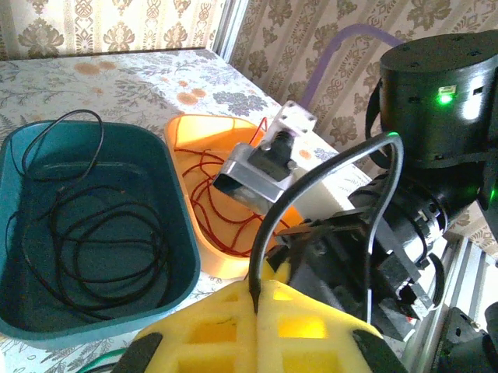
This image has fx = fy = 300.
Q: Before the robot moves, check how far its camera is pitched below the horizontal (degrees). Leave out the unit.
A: 42
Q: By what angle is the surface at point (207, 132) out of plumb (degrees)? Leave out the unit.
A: 7
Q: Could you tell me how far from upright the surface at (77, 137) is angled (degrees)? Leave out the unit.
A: 8
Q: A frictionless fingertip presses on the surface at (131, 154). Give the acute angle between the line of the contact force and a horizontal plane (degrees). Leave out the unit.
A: 7
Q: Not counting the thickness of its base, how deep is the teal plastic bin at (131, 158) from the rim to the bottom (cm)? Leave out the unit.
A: 6.4
